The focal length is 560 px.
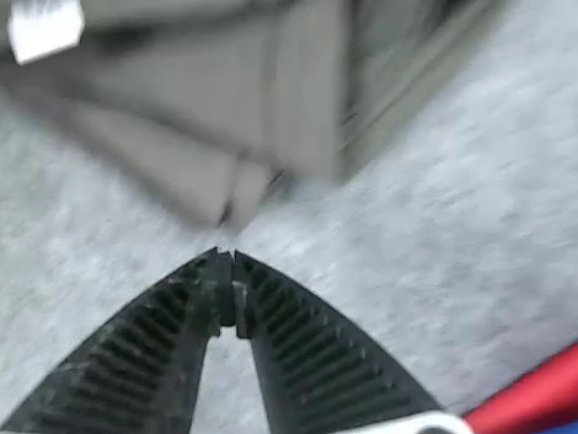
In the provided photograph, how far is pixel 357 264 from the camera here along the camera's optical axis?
0.213 meters

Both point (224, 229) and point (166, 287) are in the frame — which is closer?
point (166, 287)

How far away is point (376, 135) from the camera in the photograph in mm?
194

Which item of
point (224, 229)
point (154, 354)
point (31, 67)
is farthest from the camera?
point (224, 229)

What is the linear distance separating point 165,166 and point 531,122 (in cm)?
12.9

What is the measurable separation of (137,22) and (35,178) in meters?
0.065

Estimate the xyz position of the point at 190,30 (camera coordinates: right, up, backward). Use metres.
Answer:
(-0.032, 0.060, -0.176)

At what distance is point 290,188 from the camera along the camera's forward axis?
19.9 centimetres

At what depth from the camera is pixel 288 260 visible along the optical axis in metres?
0.210

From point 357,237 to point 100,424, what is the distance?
0.139m

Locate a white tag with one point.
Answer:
[46, 25]

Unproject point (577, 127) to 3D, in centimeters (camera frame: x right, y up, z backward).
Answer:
(10.1, 3.2, -20.0)

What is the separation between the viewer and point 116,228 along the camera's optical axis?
0.650ft

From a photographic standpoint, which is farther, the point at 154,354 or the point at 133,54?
the point at 133,54

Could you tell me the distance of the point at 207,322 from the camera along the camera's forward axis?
11.9 centimetres

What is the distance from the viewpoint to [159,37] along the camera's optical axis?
6.91 inches

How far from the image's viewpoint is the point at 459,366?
0.236 m

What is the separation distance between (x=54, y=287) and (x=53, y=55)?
85 millimetres
